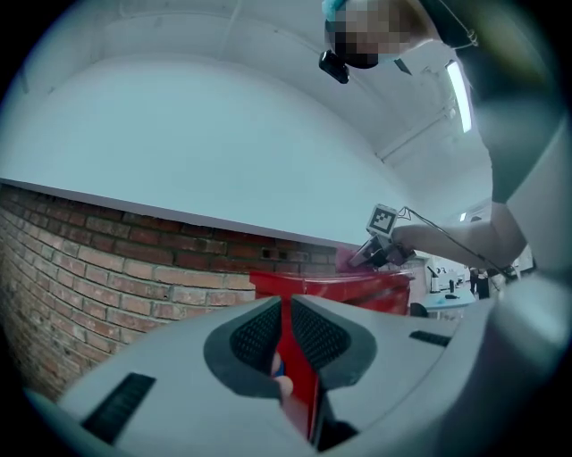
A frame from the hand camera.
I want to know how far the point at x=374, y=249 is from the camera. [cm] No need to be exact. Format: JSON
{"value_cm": 32}
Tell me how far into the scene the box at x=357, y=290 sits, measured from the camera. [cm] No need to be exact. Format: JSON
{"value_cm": 15}
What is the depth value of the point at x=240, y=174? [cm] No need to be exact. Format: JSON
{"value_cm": 43}
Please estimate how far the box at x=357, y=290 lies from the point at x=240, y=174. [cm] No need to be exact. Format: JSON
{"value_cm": 46}
